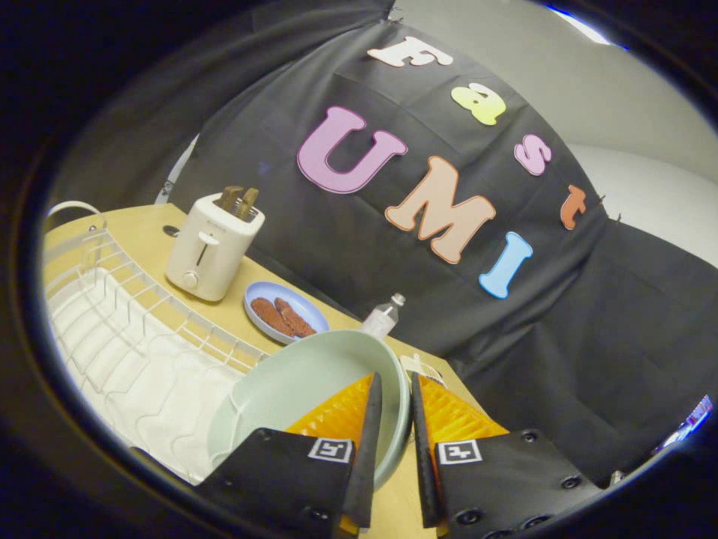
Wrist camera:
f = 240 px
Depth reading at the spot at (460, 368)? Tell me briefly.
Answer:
98.1cm from the camera.
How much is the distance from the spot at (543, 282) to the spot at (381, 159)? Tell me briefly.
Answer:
Roughly 93.8cm in a straight line.
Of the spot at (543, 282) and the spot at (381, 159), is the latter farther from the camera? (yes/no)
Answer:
no
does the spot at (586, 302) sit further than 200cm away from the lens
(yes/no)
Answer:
no
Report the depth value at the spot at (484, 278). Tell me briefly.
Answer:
About 89.1cm from the camera.
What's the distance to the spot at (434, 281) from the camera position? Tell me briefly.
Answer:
86.9cm or so.
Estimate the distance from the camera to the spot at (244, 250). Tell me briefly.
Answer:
Close to 41.3cm.
